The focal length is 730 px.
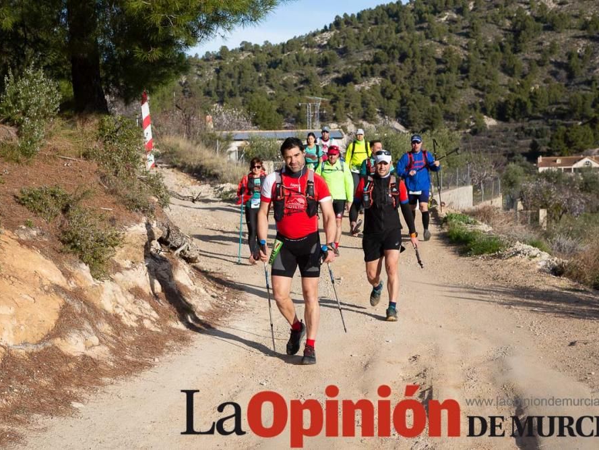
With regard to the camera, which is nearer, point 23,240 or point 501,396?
point 501,396

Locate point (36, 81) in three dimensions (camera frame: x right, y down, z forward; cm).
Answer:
(-372, -203, 1031)

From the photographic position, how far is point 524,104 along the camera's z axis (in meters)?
77.9

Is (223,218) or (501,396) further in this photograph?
(223,218)

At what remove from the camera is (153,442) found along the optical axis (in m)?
5.37

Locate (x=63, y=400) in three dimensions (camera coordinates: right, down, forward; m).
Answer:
(-1.93, 1.43, 5.96)

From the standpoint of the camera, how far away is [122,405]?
6.09 meters

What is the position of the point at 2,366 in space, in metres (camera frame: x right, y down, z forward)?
(-2.43, 1.15, 5.96)

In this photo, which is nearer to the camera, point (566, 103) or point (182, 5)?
point (182, 5)

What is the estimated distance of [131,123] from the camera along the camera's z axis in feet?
37.4

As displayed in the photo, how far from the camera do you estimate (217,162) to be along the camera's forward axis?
87.6ft

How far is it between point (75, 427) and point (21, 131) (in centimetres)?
562

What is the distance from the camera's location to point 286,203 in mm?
7351

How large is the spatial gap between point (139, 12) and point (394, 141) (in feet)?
87.6

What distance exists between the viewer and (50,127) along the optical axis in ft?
34.7

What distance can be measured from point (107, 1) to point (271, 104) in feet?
182

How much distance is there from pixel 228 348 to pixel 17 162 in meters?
3.85

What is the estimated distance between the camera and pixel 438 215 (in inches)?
747

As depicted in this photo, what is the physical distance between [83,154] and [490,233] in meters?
9.15

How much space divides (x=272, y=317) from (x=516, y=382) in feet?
13.6

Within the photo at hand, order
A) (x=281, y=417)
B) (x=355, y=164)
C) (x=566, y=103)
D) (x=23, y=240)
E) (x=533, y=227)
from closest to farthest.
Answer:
(x=281, y=417), (x=23, y=240), (x=355, y=164), (x=533, y=227), (x=566, y=103)

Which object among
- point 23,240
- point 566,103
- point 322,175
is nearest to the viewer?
point 23,240

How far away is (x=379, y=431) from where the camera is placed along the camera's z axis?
5.44m
